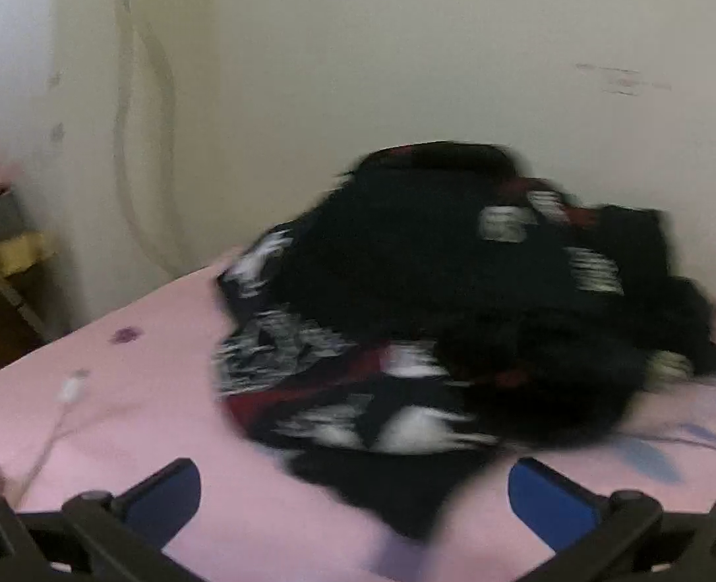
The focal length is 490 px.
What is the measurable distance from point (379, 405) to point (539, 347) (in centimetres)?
7.8

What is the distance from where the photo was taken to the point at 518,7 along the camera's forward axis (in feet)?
1.20

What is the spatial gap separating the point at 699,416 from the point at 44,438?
36.7cm

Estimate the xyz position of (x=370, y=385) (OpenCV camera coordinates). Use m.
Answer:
(0.005, 0.042, 0.218)

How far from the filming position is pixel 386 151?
365mm

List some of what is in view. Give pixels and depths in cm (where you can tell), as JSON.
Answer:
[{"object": "pink flowered bedsheet", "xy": [149, 396], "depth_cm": 27.0}, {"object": "white charging cable", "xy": [59, 423]}, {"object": "wall", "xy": [480, 28], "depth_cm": 38.4}]

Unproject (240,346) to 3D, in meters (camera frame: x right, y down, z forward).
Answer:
(-0.073, 0.034, 0.303)

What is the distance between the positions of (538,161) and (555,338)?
0.786ft

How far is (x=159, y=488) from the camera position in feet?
0.34

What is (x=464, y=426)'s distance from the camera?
0.635 ft

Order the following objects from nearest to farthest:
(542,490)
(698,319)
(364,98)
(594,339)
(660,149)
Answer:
(542,490) < (594,339) < (698,319) < (660,149) < (364,98)

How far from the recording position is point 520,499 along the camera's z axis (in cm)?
12.3

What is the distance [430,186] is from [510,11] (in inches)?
8.14

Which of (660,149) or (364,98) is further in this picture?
(364,98)

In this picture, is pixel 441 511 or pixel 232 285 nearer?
pixel 441 511

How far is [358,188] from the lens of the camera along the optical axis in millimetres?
323

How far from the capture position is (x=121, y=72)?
511 mm

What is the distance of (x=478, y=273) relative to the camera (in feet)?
0.93
